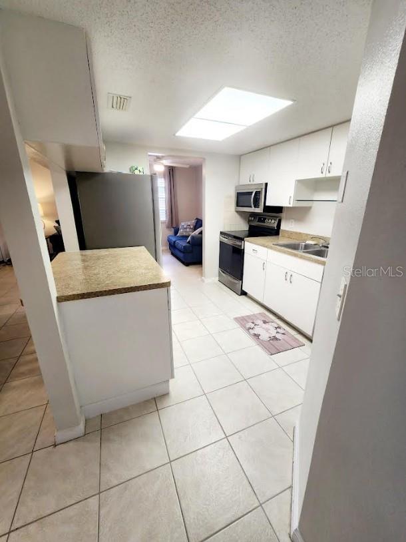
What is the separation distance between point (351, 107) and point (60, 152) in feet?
7.42

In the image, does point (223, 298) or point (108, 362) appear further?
point (223, 298)

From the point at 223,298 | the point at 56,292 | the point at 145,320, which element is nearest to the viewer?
the point at 56,292

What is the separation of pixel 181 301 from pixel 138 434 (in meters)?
2.01

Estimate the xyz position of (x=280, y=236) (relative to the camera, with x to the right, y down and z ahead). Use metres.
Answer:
(1.21, -0.53, 3.41)

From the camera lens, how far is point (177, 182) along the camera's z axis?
6430 millimetres

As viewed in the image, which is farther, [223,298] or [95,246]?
[223,298]

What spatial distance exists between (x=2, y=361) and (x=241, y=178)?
3904 millimetres

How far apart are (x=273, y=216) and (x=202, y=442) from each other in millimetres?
3124

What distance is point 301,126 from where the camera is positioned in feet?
7.49

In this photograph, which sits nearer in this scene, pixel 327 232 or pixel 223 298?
pixel 327 232

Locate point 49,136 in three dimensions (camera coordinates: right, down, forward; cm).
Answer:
(-72, -63, 103)

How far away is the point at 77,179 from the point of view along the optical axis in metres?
2.29

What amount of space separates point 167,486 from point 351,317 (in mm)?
1270

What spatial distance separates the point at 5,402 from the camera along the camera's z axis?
5.25ft

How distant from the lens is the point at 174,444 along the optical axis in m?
1.34

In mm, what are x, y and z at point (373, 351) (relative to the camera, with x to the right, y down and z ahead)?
(419, 198, 540)

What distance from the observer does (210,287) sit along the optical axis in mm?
3863

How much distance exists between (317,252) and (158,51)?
2.39 m

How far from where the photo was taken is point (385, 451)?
499 mm

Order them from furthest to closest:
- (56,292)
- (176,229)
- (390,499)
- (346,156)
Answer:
1. (176,229)
2. (56,292)
3. (346,156)
4. (390,499)

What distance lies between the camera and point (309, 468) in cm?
89

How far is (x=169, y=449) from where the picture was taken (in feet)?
4.31
